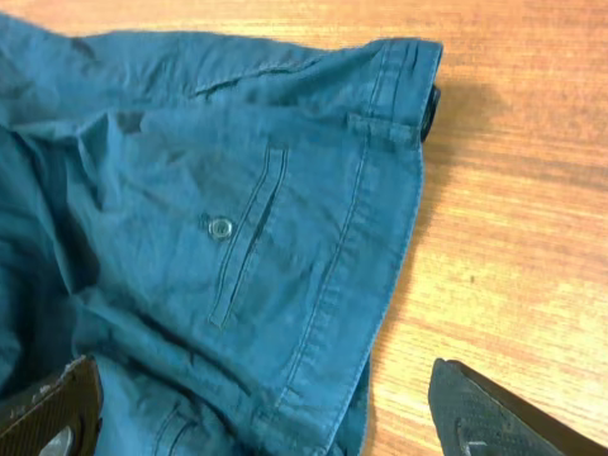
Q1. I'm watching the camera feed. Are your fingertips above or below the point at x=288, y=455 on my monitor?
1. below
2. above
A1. 2.

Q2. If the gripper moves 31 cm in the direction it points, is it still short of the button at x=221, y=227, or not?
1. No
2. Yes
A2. 1.

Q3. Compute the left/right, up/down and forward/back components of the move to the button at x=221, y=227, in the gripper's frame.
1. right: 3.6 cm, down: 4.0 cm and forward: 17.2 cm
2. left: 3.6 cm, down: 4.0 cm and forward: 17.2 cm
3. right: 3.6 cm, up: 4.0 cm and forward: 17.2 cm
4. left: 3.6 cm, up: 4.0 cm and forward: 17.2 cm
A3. 2.

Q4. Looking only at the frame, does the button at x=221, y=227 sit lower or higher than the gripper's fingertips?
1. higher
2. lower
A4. 1.

